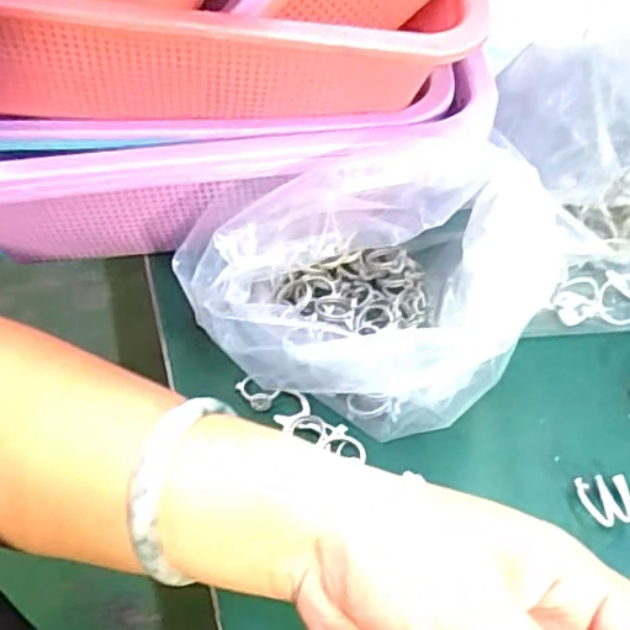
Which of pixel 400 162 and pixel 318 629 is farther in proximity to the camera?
pixel 400 162

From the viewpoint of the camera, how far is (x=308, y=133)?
1.142ft

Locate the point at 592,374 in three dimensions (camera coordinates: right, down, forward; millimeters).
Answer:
(141, 31, 364)

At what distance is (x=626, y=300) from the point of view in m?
0.387

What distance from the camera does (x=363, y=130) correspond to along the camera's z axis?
1.134 feet

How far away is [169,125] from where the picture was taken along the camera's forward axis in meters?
0.354

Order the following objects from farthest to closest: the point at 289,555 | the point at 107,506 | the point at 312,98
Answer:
1. the point at 312,98
2. the point at 107,506
3. the point at 289,555

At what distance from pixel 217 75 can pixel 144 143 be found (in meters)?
0.046

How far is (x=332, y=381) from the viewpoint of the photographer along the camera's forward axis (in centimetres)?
31.0

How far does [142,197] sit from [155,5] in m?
0.092

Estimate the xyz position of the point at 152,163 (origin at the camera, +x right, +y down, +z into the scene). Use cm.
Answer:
(-7.6, -7.0, 34.2)

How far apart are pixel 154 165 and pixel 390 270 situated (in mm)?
136

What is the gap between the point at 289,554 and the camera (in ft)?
0.702

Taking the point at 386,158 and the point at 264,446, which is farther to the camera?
the point at 386,158

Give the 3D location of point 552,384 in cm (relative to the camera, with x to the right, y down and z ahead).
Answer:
(12.1, 3.6, 36.1)

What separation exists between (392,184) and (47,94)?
16.7 cm

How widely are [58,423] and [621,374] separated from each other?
273 mm

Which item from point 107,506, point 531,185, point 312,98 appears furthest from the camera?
point 312,98

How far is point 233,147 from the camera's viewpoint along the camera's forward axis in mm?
343

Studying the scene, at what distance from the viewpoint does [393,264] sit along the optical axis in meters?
0.395

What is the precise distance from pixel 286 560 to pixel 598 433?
198mm

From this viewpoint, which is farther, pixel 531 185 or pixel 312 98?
pixel 312 98

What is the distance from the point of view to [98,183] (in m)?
0.342
